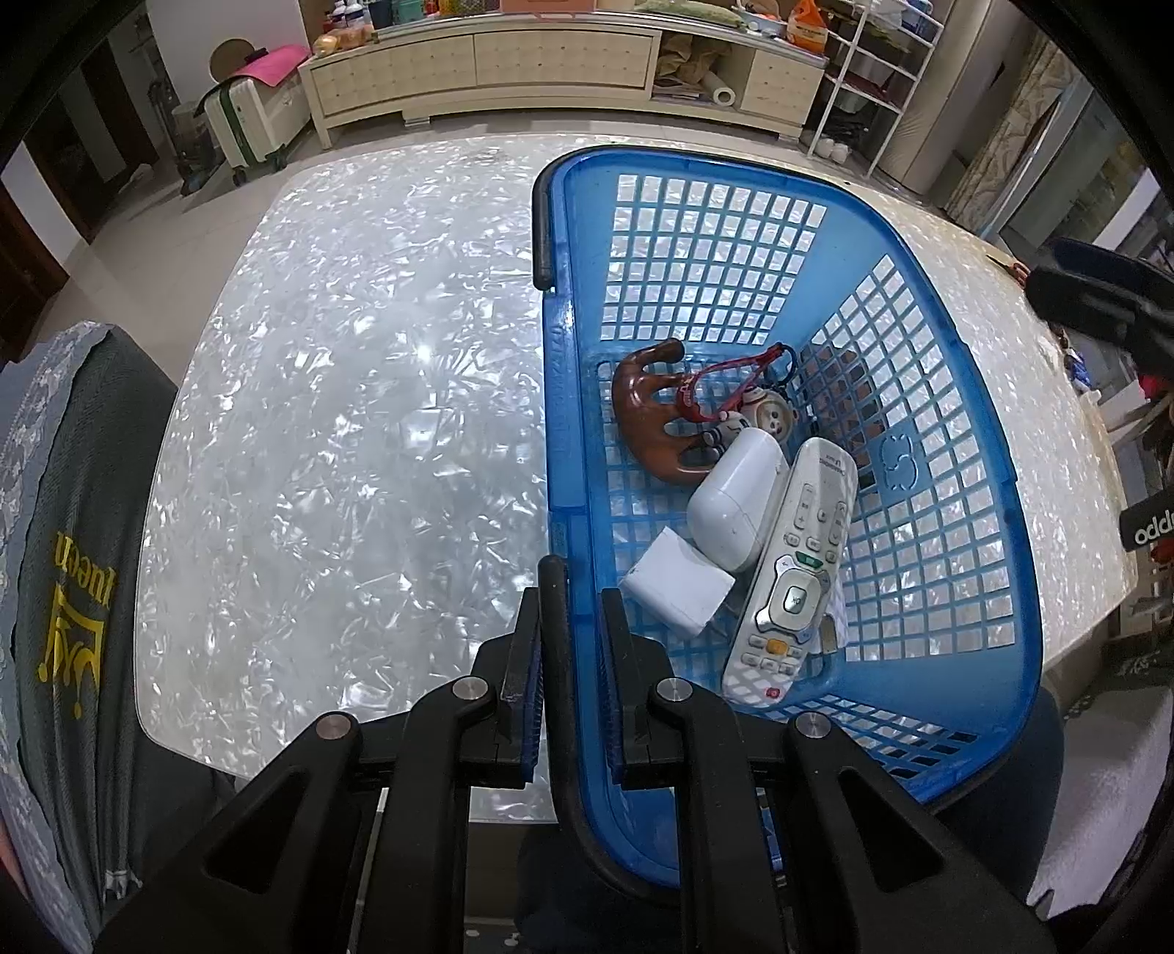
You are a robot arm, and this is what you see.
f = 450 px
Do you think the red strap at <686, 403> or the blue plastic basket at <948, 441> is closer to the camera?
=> The blue plastic basket
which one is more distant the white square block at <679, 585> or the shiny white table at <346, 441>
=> The shiny white table
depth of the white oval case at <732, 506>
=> 20.5 centimeters
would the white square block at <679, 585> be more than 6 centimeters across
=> No
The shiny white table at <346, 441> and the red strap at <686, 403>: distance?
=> 20.7 centimeters
